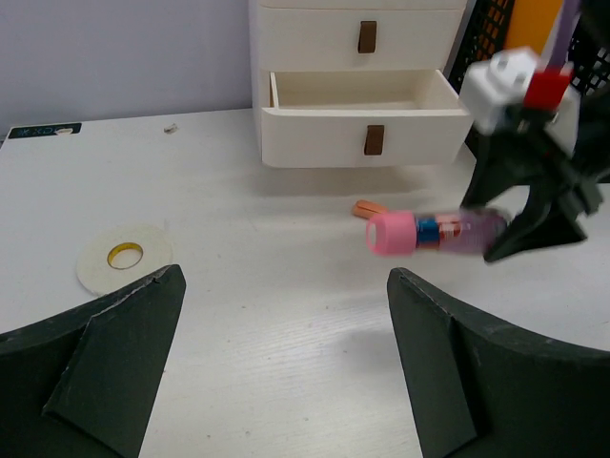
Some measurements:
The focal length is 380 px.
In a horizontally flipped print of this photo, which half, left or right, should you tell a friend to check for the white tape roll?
Right.

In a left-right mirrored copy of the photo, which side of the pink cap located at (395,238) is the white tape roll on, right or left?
Right.

